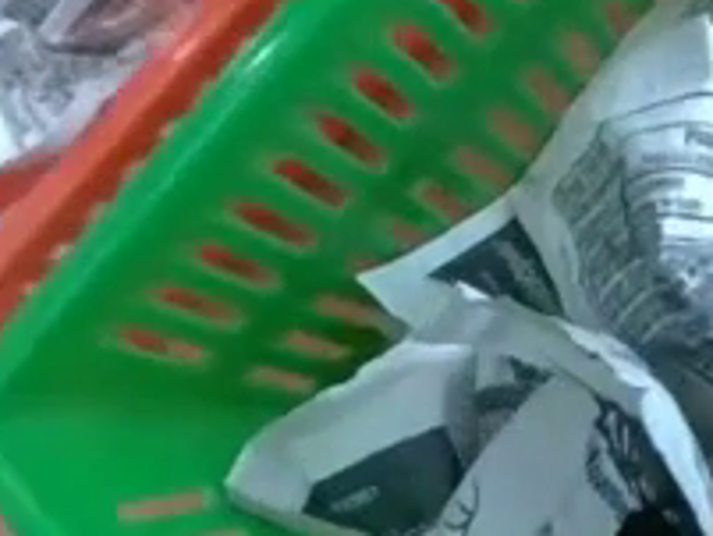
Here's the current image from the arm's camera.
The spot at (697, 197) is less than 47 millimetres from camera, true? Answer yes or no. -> no
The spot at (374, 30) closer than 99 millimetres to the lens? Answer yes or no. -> no
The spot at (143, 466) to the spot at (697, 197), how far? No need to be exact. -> approx. 77 millimetres
